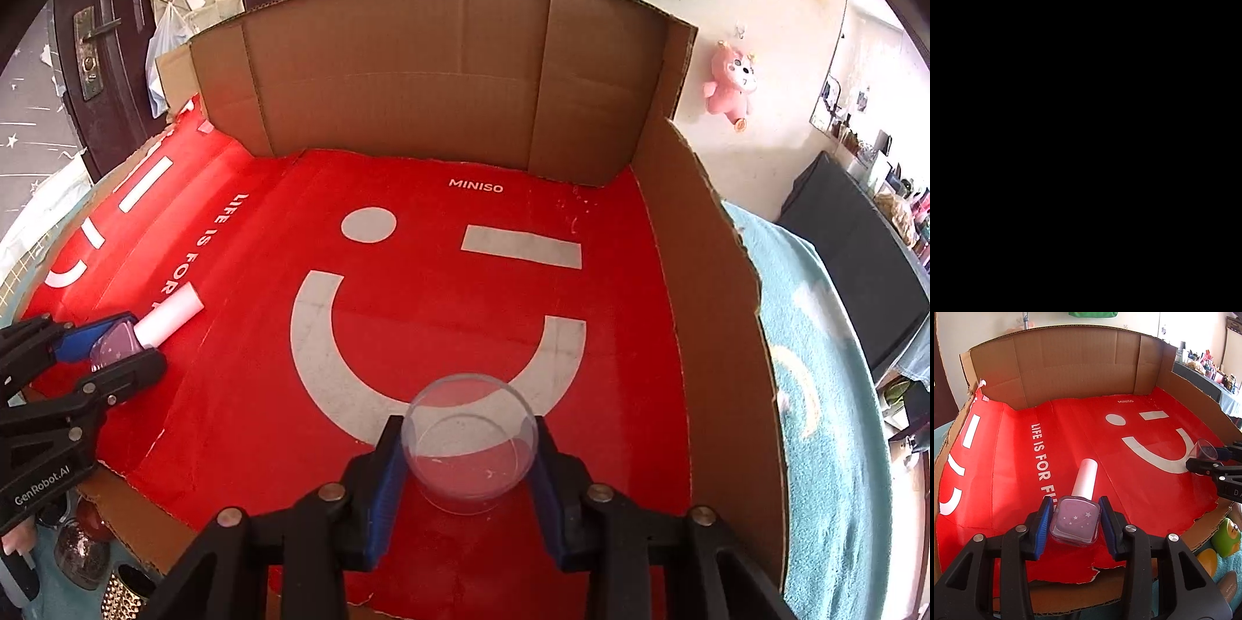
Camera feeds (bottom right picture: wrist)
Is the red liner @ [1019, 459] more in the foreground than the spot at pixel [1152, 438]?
Yes.

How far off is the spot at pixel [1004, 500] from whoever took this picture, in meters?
0.113 m from the camera.

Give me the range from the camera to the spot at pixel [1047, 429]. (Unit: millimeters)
The camera is 187 mm from the spot at pixel [1047, 429].

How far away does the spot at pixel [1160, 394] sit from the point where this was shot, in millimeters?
About 264 mm.

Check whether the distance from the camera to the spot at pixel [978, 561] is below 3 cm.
No.

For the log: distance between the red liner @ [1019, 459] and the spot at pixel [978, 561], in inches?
It's about 5.0 in.

